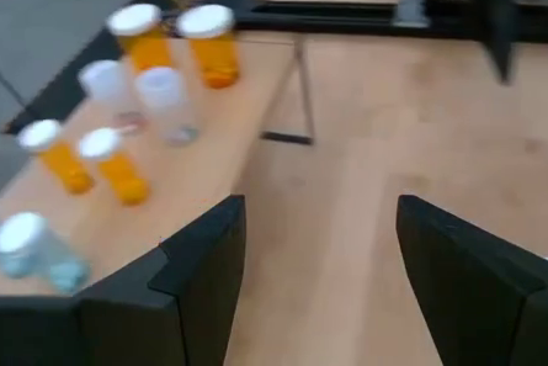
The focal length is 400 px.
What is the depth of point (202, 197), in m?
0.298
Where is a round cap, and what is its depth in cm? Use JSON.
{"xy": [17, 234], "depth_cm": 22.3}
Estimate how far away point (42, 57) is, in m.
2.425
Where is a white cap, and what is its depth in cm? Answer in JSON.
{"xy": [207, 21], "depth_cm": 34.6}
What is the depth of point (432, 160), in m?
0.475
